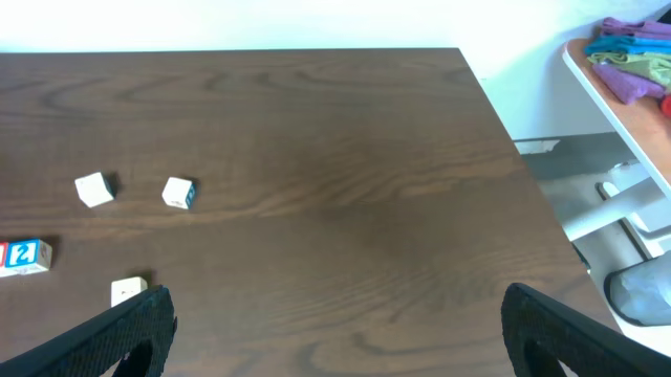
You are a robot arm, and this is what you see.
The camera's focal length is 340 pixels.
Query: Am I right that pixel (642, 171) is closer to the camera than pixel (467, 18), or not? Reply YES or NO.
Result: NO
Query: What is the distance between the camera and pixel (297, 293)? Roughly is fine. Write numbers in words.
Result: Forty-five centimetres
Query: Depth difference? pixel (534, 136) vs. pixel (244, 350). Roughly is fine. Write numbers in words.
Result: Ninety centimetres
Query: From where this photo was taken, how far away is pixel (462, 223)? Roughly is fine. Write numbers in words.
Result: Fifty-four centimetres
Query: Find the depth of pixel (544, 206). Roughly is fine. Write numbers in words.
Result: Fifty-nine centimetres
